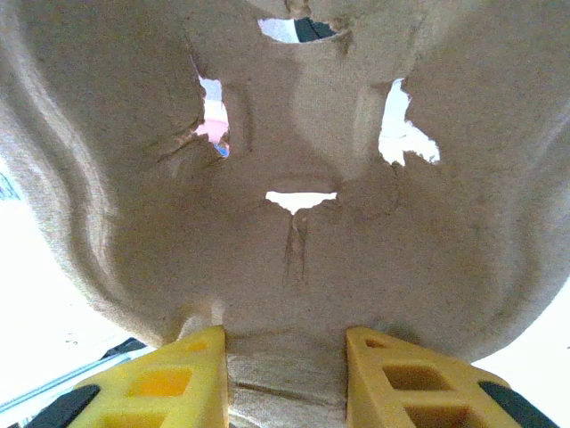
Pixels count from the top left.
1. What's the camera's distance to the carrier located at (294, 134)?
9.7 centimetres.
